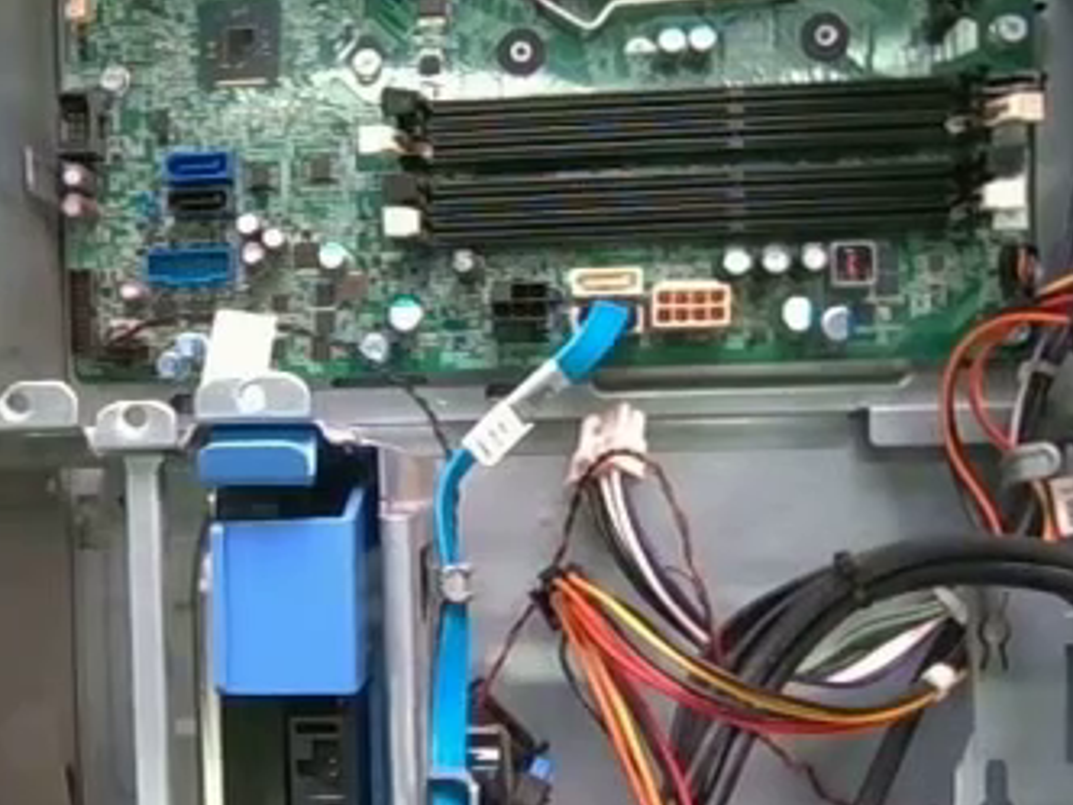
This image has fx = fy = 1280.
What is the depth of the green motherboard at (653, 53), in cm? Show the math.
Physical size: about 24.7 cm
Edges: (66, 53), (1039, 53)
Apparent size = 1039 - 66 = 973 px
Distance from the camera = focal length * physical size / apparent size = 1280 * 24.7 / 973 = 32.5 cm
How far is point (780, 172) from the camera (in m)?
0.32
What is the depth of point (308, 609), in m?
0.19
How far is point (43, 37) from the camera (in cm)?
33.6
